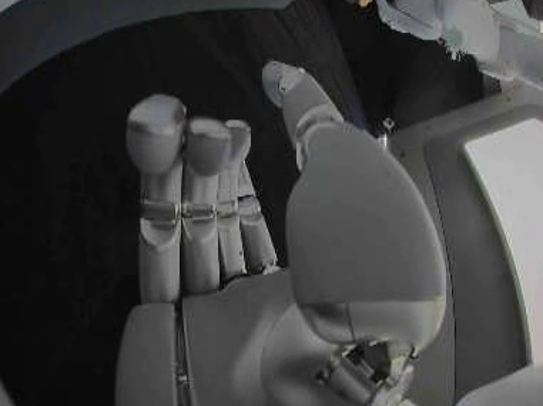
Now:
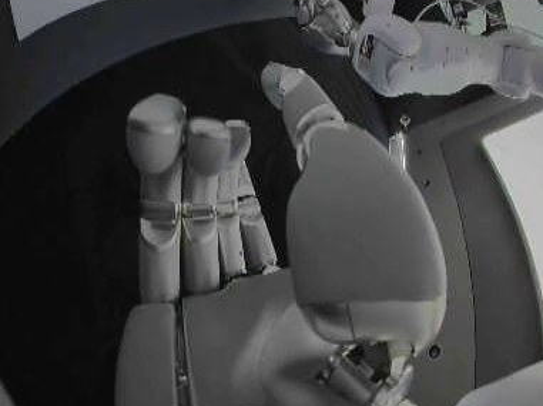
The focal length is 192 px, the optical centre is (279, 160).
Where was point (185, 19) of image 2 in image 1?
[153, 0]
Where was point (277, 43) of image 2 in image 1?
[259, 37]
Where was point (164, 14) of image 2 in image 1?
out of view
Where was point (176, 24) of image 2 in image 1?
[143, 5]
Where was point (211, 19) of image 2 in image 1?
[181, 2]
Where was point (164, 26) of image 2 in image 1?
[131, 6]
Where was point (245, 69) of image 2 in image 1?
[225, 60]
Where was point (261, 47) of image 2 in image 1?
[243, 40]
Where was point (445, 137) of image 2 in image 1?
[428, 141]
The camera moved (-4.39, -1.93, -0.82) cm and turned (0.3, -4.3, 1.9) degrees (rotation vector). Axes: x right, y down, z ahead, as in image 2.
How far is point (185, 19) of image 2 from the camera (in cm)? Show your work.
Match in image 1: (153, 0)
Lens distortion: too large to triangulate
Depth by eye ≈ 26.1 cm
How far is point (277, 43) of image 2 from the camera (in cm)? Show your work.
Match in image 1: (259, 37)
Lens distortion: too large to triangulate
Depth by eye ≈ 112.7 cm
